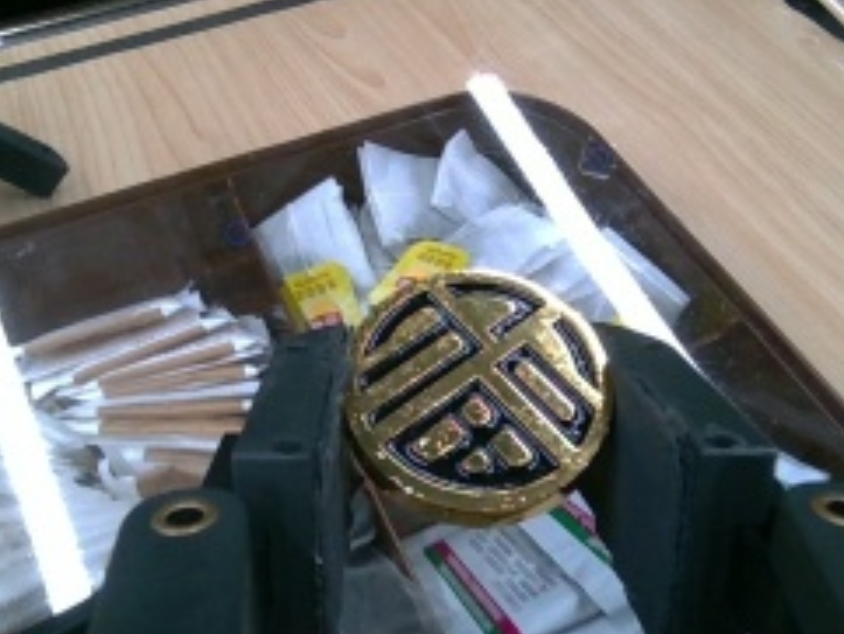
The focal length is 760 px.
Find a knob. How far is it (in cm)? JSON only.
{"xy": [478, 390], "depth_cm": 9.1}
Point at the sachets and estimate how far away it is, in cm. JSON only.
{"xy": [113, 383], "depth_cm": 23.6}
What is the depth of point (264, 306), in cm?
26.6
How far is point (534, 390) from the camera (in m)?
0.09
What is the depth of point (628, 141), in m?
0.37
